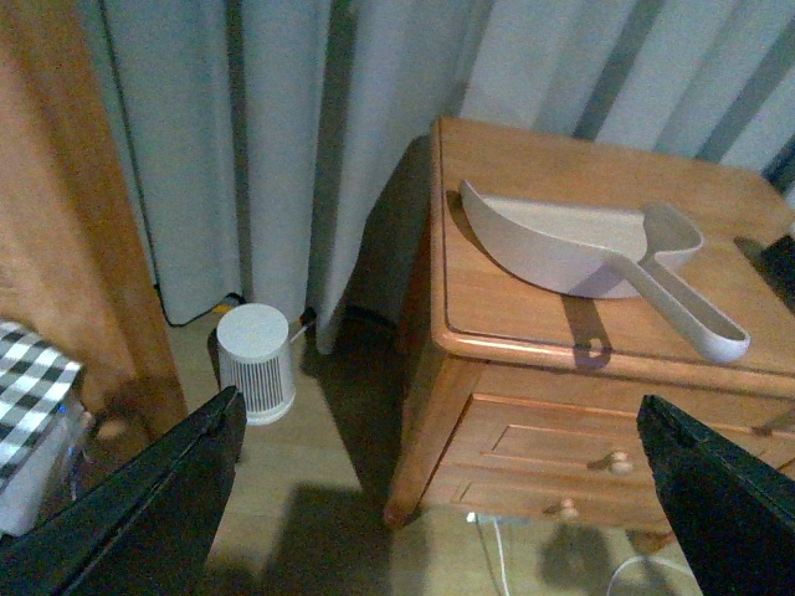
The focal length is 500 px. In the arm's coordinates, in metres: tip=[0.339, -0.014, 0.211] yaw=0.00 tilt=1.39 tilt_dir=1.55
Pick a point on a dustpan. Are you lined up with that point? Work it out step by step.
Dustpan: pixel (569, 248)
Where the gripper would land if it went straight down: below the picture
Gap right in the picture ≈ 0.155 m
Gap up in the picture ≈ 0.278 m
Picture right, in the arm's axes = (cos(yaw), sin(yaw)) = (cos(0.00), sin(0.00)) = (1.000, 0.000)
Picture up, in the arm's axes = (-sin(yaw), cos(yaw)) = (0.000, 1.000)
Move = gap right · picture right + gap up · picture up = 0.155 · (1.000, 0.000) + 0.278 · (0.000, 1.000) = (0.155, 0.278) m
New position = tip + move = (0.339, -0.014) + (0.155, 0.278) = (0.494, 0.264) m
Distance to move = √(0.155² + 0.278²) = 0.318 m
Lined up (within 0.02 m)? 0.318 ≥ 0.02, so no
